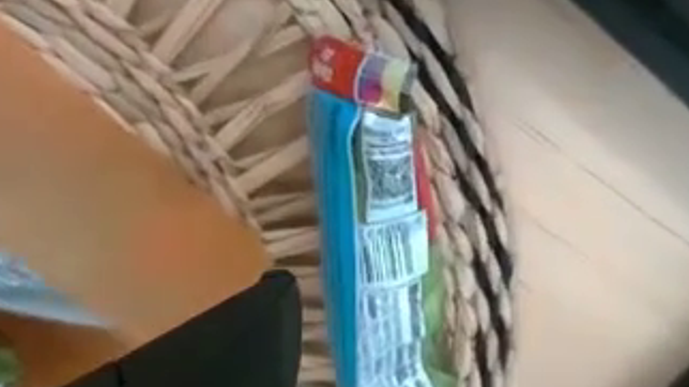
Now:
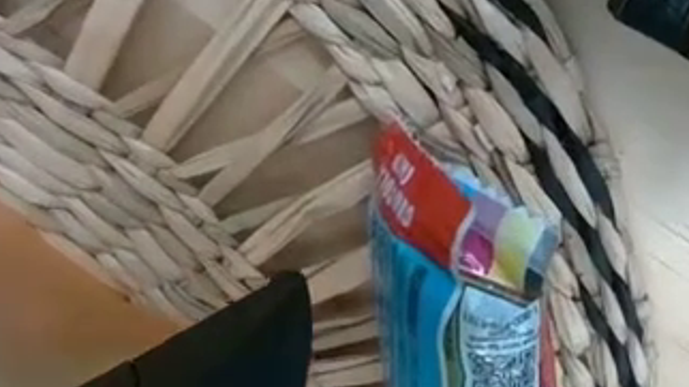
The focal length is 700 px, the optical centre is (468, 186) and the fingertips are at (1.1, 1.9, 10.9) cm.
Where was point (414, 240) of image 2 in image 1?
[331, 88]
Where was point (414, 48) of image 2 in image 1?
out of view
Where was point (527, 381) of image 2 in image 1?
[407, 189]
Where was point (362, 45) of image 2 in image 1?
out of view
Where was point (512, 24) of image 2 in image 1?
out of view
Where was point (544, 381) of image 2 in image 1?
[421, 196]
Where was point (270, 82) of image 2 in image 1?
[240, 14]
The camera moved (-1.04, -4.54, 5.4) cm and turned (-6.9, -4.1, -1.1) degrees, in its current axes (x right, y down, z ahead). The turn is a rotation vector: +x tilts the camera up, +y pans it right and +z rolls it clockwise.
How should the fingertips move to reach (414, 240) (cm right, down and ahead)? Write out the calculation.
Same point in image 1: (331, 88)
Lens distortion: small
With the camera's turn undone = (331, 88) rotated by (6.9, 4.1, 1.1) degrees = (382, 0)
Parallax in y = 0 - 240 = -240 px
Pixels from centre = 0 - 186 = -186 px
Depth = (focal length * move down - pixels from centre * move ahead) / parallax = (700 * (-4.54) - (-186) * 5.4) / (-240) = (-3178 - (-1004.4)) / (-240) = -2173.6 / (-240) = 9.1 cm
Right of the camera = (x - centre x) * depth / focal length = (414 - 468) * 9.1 / 700 = -0.7 cm
Down from the camera = (y - centre y) * depth / focal length = (240 - 186) * 9.1 / 700 = 0.7 cm
Offset = (right, down, depth) - fingertips = (-0.7, 0.7, 9.1) - (1.1, 1.9, 10.9) = (-1.8, -1.2, -1.8) cm
Between the fingers? maybe
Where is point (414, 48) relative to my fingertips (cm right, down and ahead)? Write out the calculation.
Same point in image 1: out of view, so can't triangulate
Depth: about 10.4 cm
Right of the camera = (x - centre x) * depth / focal length = (414 - 468) * 10.4 / 700 = -0.8 cm
Down from the camera = (y - centre y) * depth / focal length = (48 - 186) * 10.4 / 700 = -2.1 cm
Offset = (right, down, depth) - fingertips = (-0.8, -2.1, 10.4) - (1.1, 1.9, 10.9) = (-1.9, -4.0, -0.5) cm
Between the fingers? no
